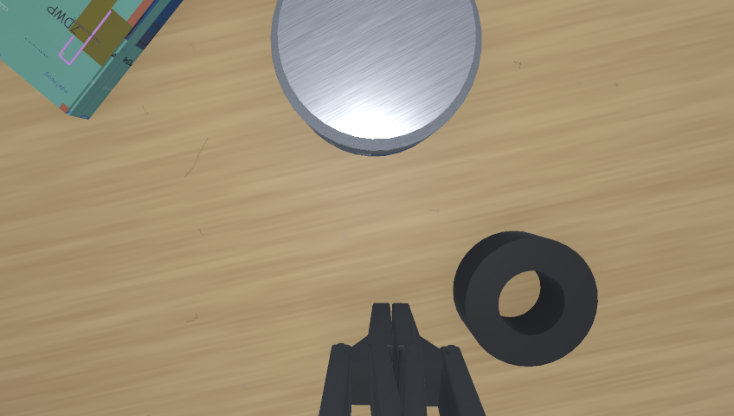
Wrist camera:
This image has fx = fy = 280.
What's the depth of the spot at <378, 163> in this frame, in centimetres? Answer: It's about 14.9 cm away.
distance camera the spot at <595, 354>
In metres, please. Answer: Depth: 0.159 m.
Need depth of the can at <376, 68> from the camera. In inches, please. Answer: It's roughly 4.4 in from the lens.
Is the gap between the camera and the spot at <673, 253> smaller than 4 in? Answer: No
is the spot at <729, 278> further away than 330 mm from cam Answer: No
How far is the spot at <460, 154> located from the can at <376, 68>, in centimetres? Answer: ~6.5 cm
